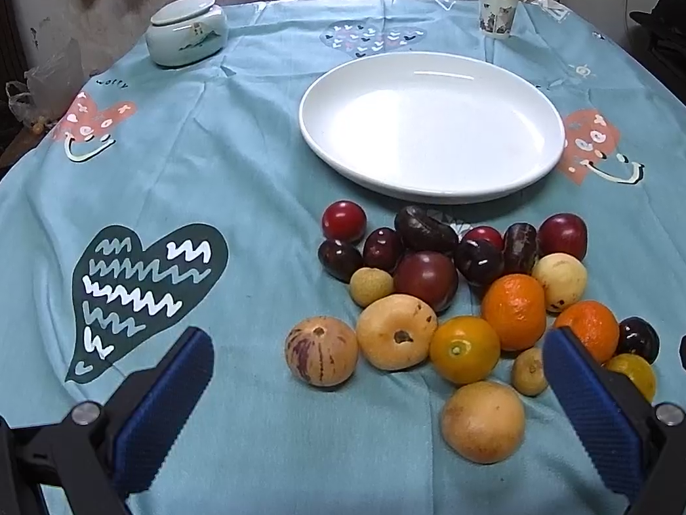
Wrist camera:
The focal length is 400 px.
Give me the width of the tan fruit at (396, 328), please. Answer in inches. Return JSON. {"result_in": 1.8}
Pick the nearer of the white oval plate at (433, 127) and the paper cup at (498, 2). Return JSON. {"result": "white oval plate"}
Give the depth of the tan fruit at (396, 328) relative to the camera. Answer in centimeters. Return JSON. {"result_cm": 21.6}
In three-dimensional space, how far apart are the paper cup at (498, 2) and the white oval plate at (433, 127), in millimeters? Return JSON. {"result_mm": 325}
